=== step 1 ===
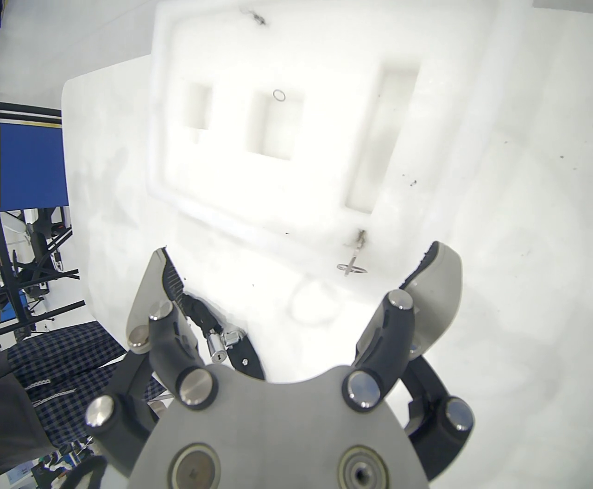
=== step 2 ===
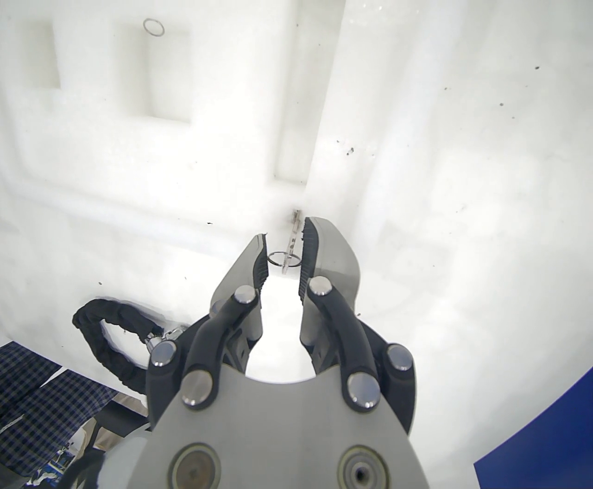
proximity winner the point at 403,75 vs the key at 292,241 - the point at 403,75
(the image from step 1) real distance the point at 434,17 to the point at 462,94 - 4.4 cm
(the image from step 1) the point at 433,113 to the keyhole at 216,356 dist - 30.3 cm
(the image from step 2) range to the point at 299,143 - 11.9 cm
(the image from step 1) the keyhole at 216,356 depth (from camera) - 26.1 cm
